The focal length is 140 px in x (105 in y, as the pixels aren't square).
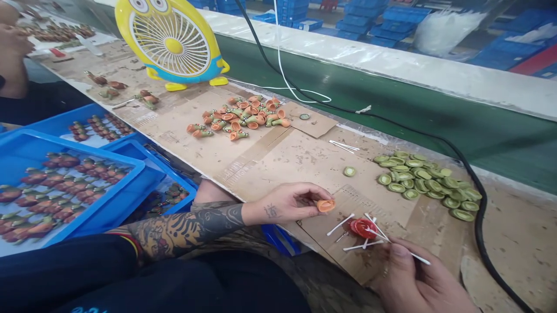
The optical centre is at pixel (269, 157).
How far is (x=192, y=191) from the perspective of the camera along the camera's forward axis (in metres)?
0.426

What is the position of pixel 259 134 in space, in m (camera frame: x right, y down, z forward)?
(-0.030, -0.087, 0.396)

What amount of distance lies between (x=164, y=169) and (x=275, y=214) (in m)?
0.455

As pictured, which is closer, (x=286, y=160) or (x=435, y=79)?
(x=286, y=160)

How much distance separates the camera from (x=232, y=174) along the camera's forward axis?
0.335m

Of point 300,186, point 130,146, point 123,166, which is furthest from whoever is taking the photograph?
point 130,146

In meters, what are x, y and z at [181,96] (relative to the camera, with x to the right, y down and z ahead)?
(-0.321, -0.296, 0.494)

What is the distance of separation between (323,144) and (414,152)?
24.6 cm

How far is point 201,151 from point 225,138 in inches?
3.16

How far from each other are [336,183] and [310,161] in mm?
91

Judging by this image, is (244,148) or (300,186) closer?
(300,186)

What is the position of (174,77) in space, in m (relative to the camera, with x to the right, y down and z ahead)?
(-0.321, -0.356, 0.457)

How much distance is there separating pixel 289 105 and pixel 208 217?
47.0 centimetres

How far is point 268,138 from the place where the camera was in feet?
1.277

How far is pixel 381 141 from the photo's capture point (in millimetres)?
385

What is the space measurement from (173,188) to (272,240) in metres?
0.448

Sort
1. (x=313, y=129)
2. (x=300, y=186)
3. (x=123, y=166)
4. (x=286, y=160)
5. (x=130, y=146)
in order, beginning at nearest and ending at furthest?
(x=300, y=186) < (x=286, y=160) < (x=313, y=129) < (x=123, y=166) < (x=130, y=146)

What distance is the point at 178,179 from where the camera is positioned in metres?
0.448

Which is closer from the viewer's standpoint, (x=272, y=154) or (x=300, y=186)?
(x=300, y=186)

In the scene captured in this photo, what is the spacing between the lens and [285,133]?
40.0 cm

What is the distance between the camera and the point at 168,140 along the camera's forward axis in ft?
1.273

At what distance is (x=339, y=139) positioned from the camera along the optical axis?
0.392 m

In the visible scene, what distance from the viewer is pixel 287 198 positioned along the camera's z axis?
0.218 meters
